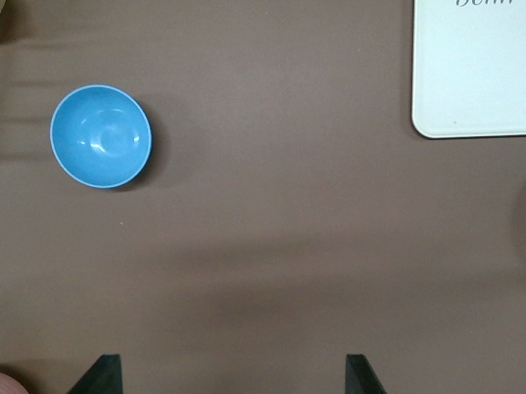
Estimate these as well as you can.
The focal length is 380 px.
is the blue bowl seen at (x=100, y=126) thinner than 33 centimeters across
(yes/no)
yes
